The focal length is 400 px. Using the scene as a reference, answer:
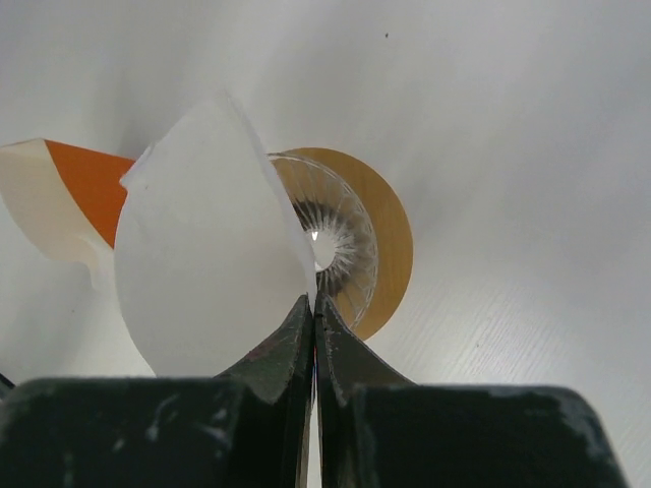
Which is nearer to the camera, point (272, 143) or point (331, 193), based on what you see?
point (331, 193)

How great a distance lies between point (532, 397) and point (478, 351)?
1.128 ft

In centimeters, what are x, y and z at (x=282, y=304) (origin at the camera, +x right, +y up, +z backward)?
(-1.8, -2.4, -16.6)

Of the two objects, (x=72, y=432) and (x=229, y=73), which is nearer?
(x=72, y=432)

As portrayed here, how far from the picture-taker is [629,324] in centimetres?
31.7

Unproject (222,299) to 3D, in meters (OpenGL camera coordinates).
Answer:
(-0.044, -0.022, -0.170)

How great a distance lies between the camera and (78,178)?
31.4 centimetres

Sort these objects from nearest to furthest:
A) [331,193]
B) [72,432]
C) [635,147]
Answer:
[72,432], [331,193], [635,147]

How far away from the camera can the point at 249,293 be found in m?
0.168

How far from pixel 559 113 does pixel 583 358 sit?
0.664ft

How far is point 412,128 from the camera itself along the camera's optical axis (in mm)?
349

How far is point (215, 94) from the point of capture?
0.393 metres

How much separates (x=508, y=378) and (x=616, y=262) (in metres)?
0.129

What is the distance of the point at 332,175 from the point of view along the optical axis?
0.221m

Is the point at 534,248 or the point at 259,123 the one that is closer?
the point at 534,248

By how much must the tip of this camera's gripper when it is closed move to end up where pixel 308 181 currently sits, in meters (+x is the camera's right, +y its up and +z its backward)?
(-0.006, 0.057, -0.075)

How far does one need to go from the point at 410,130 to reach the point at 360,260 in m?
0.180

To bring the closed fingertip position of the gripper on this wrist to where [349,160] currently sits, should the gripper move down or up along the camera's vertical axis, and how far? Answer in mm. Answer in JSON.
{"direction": "up", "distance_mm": 68}

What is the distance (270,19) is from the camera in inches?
14.75

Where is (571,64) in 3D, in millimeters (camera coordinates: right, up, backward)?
(197, 147, -316)

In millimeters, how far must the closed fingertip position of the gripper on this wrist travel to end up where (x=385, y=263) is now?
78

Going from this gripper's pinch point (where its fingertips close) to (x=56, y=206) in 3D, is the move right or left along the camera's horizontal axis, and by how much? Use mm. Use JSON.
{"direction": "left", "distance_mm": 208}

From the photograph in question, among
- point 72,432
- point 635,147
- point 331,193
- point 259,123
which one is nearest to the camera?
point 72,432

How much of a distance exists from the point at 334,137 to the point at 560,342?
264 mm

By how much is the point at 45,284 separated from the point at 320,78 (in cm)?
39.2

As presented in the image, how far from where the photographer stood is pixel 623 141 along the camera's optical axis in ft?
1.017

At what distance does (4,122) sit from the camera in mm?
462
